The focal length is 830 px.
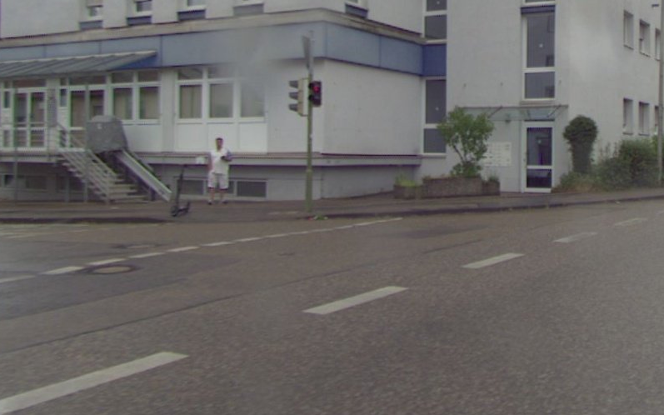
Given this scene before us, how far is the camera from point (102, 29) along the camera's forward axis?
2761 cm

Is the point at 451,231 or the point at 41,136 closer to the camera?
the point at 451,231

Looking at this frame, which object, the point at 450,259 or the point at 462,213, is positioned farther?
the point at 462,213

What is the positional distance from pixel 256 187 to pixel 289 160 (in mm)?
1758

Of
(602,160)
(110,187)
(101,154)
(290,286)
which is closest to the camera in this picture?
(290,286)

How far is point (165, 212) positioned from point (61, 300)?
39.1ft

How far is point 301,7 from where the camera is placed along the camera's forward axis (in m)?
23.2

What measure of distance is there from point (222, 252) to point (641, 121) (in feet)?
82.2

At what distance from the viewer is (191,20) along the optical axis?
84.1 feet

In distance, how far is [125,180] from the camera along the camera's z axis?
2685 centimetres

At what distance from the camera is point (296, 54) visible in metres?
23.1

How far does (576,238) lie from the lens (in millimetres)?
11988

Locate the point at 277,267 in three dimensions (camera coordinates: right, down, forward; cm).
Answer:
(-60, 66, 973)

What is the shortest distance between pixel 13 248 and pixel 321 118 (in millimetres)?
11001

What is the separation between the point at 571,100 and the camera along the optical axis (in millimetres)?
23953

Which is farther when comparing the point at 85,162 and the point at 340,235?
the point at 85,162

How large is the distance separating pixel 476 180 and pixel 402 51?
605 centimetres

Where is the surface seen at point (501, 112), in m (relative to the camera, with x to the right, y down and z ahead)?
(5.32, -2.84, 25.32)

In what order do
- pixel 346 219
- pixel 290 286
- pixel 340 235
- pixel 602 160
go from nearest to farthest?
pixel 290 286
pixel 340 235
pixel 346 219
pixel 602 160

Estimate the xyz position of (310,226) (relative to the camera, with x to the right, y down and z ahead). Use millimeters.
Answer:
(-353, 328, 15815)

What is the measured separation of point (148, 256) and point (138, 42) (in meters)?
16.4

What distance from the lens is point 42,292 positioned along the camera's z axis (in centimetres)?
881

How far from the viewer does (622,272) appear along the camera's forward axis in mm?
8996
